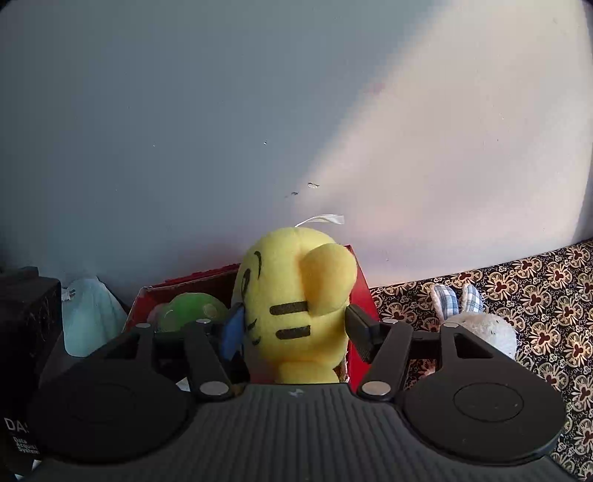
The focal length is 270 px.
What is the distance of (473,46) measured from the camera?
0.140 metres

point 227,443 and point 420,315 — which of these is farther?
point 420,315

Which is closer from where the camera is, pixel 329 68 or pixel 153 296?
pixel 329 68

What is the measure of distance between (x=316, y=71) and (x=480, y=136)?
15.2 centimetres

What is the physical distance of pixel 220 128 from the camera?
22.3 centimetres

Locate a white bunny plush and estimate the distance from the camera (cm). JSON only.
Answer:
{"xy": [478, 326], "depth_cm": 19.4}

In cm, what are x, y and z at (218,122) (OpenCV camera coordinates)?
(-7.3, -10.5, 21.9)

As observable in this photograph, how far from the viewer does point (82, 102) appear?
0.206 metres

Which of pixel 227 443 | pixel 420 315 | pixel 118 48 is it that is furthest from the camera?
pixel 420 315

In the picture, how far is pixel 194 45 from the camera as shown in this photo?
16.8 centimetres

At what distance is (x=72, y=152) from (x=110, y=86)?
0.134m

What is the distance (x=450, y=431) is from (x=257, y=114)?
9.25 inches

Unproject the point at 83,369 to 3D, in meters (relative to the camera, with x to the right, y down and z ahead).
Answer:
(-0.058, 0.034, 0.050)

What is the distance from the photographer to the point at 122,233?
35.8 centimetres

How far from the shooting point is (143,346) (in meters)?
0.067

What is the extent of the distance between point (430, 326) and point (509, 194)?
0.172 meters

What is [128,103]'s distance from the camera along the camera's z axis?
20.8 centimetres

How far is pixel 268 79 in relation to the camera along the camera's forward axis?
0.624 feet
